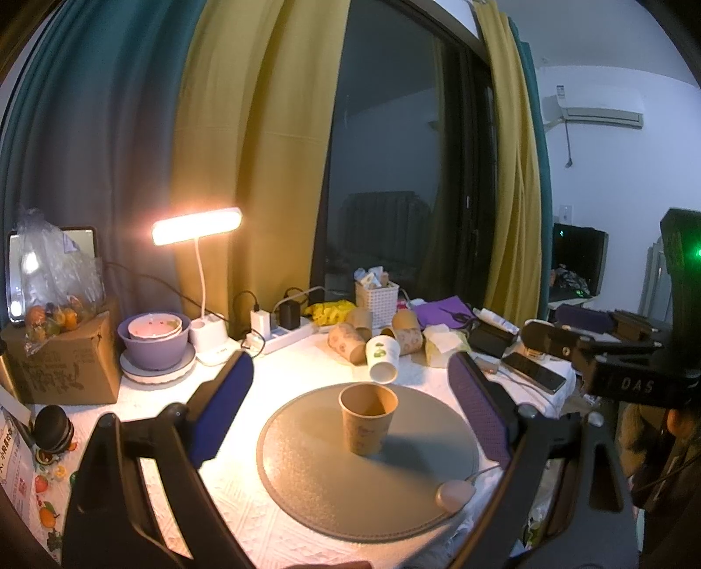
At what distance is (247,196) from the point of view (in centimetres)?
54.1

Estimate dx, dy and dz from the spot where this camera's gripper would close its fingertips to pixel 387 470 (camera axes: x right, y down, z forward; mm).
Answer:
(48, 203, 147)

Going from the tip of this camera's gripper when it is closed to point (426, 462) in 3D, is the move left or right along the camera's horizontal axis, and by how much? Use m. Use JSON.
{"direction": "right", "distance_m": 0.103}

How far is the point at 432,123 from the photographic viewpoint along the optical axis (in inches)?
45.94

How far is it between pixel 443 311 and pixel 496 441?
733 mm

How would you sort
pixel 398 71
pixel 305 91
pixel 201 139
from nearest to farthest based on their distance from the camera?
pixel 201 139, pixel 305 91, pixel 398 71

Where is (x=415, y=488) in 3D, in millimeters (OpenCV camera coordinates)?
(80, 247, 246)

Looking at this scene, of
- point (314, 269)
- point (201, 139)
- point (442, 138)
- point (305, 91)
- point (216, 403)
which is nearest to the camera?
point (216, 403)

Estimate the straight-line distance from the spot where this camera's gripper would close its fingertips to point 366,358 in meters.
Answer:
0.44

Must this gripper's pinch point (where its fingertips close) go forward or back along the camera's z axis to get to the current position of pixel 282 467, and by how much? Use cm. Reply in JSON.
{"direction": "forward", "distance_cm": 14.1}

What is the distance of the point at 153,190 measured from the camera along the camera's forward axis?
39.9 centimetres

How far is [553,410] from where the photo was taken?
363 millimetres

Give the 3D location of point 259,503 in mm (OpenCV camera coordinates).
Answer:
(-102, 248, 212)

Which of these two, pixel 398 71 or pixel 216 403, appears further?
pixel 398 71

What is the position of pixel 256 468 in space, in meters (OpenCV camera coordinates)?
(-0.118, 0.234, 0.263)

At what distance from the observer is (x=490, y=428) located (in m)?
0.08

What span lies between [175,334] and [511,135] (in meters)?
1.47

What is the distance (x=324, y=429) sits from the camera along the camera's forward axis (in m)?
0.35

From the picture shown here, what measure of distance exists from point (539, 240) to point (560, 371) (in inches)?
32.54

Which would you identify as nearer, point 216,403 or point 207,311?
point 216,403

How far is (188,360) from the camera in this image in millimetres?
452

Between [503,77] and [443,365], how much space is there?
1417 millimetres

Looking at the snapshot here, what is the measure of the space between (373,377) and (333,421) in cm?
12.8

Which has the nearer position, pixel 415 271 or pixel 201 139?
pixel 201 139

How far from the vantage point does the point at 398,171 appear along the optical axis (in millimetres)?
1029

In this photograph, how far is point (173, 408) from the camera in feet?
0.23

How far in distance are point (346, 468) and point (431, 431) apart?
0.468 ft
